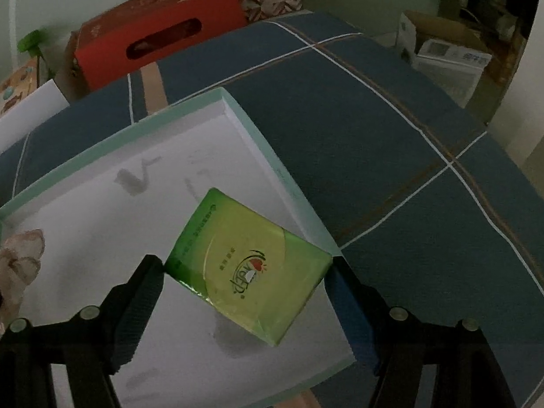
- From the point of view of a person staring straight into this camera, is the red box at column 171, row 18 toward their left or right?
- right
- Suppose the image is cut in two down the middle and only the left piece is saved. Is the part of the white tray at column 120, row 202 in the saved piece?
- yes
